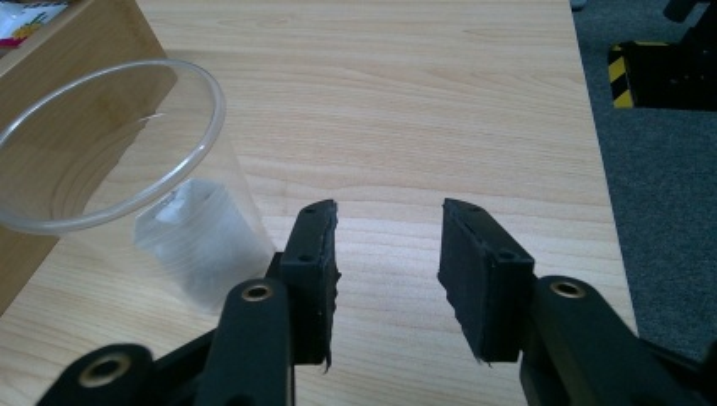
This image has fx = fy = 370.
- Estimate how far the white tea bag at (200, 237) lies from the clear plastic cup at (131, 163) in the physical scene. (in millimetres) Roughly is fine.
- 56 mm
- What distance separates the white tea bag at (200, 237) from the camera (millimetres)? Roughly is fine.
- 120 mm
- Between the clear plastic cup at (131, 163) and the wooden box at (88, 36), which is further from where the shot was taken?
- the wooden box
